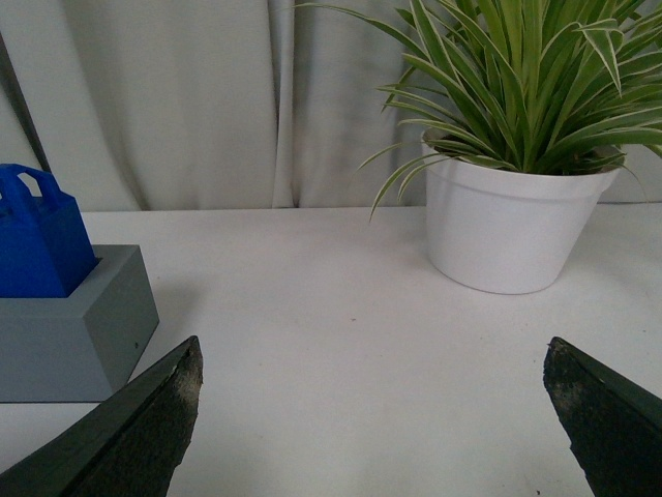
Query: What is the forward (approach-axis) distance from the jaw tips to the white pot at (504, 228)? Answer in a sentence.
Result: The gripper's remaining advance to be level with the white pot at (504, 228) is 25.3 cm.
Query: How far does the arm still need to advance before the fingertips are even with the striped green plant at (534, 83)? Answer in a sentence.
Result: Only counting the approach direction, the striped green plant at (534, 83) is forward of the fingertip plane by 27.7 cm.
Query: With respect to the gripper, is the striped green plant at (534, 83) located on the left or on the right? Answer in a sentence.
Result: To bring the tool in line with the striped green plant at (534, 83), nudge it right.
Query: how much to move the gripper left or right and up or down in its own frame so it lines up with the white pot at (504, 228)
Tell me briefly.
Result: You'd move 14.5 cm to the right and 9.4 cm down.
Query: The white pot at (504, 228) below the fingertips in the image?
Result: No.
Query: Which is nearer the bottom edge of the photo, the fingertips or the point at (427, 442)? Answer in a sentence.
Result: The point at (427, 442) is nearer the bottom of the photo than the fingertips.
